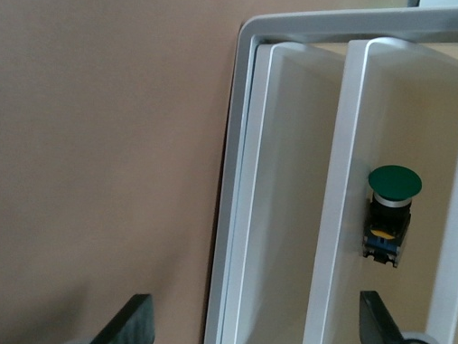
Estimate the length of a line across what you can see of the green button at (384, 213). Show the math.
True size ≈ 7.9 cm
Opposite edges: (372, 256), (399, 165)
Size in the image = sqrt((399 - 372)^2 + (256 - 165)^2) = 95 px
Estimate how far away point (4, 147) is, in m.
0.129
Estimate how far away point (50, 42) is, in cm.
13.6
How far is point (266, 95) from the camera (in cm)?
22.6
